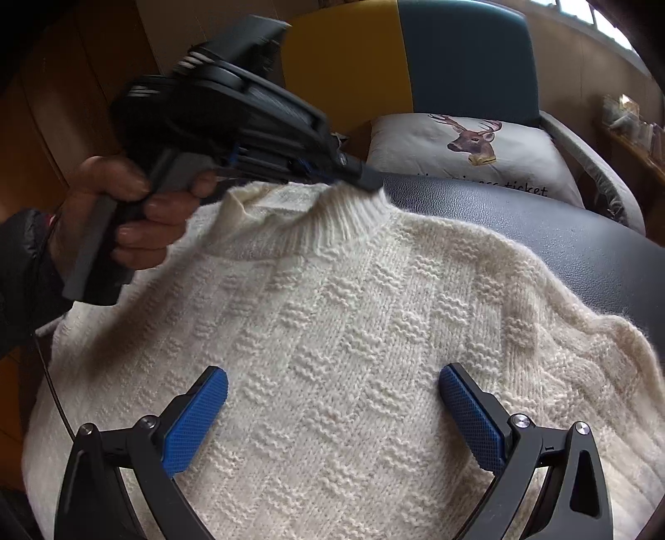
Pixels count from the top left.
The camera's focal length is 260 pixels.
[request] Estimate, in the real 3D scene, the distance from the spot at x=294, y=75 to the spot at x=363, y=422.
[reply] 0.871 metres
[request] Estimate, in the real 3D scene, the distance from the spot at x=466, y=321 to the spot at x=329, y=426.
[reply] 0.082 metres
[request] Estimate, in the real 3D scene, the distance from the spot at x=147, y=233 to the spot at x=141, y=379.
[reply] 0.098 metres
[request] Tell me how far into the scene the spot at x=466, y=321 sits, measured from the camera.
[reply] 0.114 metres
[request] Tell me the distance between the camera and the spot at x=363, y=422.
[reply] 0.095 metres
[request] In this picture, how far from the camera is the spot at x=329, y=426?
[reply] 0.097 metres
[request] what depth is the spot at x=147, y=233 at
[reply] 0.108 metres
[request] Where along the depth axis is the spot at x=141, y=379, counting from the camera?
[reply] 0.129 metres
